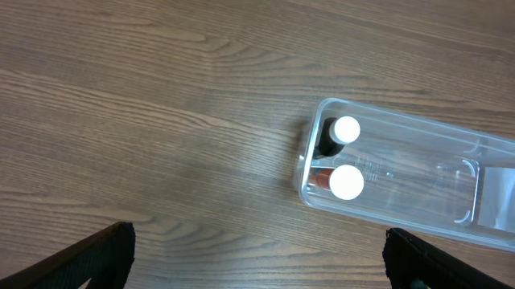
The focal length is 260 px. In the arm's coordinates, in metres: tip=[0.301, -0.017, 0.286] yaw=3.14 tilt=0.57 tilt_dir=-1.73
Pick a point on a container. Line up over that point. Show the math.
Container: pixel (435, 165)
Where the gripper would land: (238, 188)
Offset right in the image ~ 0.313 m
Offset up in the image ~ 0.036 m
Image right, in the arm's axes = (cos(yaw), sin(yaw)) = (cos(3.14), sin(3.14)) = (-1.000, 0.002)
Image up, in the arm's axes = (-sin(yaw), cos(yaw)) = (-0.002, -1.000)
Move = offset right * image right + offset up * image up = 0.313 * (-1.000, 0.002) + 0.036 * (-0.002, -1.000) = (-0.313, -0.035) m
Goal = tip + move = (0.301, -0.017) + (-0.313, -0.035) = (-0.012, -0.052) m
Distance to move = sqrt((-0.313)**2 + (-0.035)**2) = 0.315 m
Lined up already (within 0.02 m)? 0.315 >= 0.02, so no
